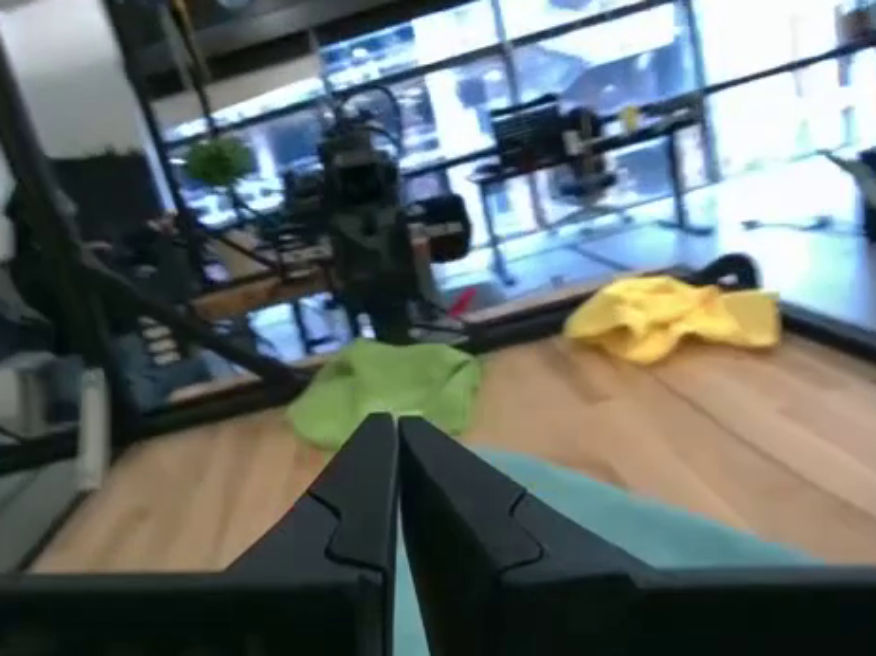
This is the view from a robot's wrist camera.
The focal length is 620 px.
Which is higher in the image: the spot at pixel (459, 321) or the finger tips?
The spot at pixel (459, 321) is higher in the image.
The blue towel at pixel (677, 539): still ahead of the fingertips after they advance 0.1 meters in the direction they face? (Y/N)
Y
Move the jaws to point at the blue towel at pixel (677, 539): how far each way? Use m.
The move is 0.179 meters right and 0.180 meters down.
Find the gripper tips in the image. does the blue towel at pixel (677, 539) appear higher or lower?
In the image, the blue towel at pixel (677, 539) appears lower than the gripper tips.
